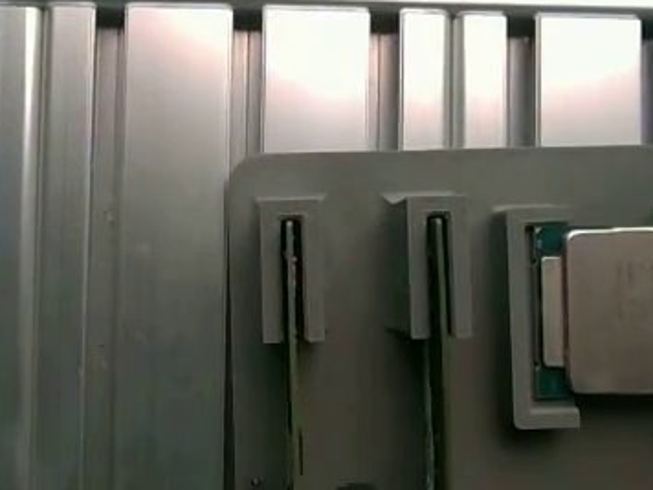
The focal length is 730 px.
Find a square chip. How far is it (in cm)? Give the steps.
Position in the image: (639, 309)
Opposite edges: (636, 228), (639, 393)
Apparent span = sqrt((639 - 636)**2 + (393 - 228)**2) = 165 px
Actual span ~ 4.3 cm
Depth = focal length * actual span / apparent span = 730 * 4.3 / 165 = 19.0 cm
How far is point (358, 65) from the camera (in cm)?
21.0
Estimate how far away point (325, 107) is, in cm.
20.9
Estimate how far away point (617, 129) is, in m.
0.21
